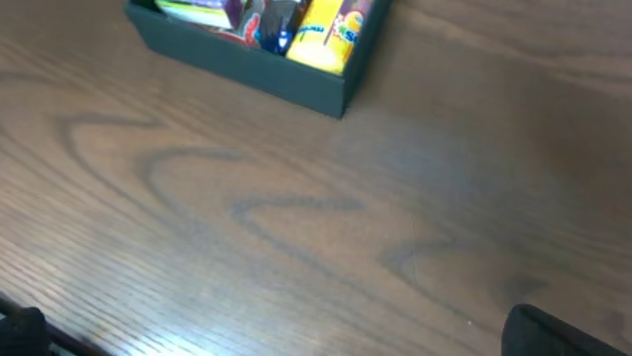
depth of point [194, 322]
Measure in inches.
Approx. 15.0 inches.
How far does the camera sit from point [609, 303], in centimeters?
Approx. 38.7 centimeters.
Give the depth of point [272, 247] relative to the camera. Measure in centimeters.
Approx. 39.7 centimeters.
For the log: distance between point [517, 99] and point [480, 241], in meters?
Approx. 0.135 meters.
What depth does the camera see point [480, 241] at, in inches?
Approx. 15.7 inches.
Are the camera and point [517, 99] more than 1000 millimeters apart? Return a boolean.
False
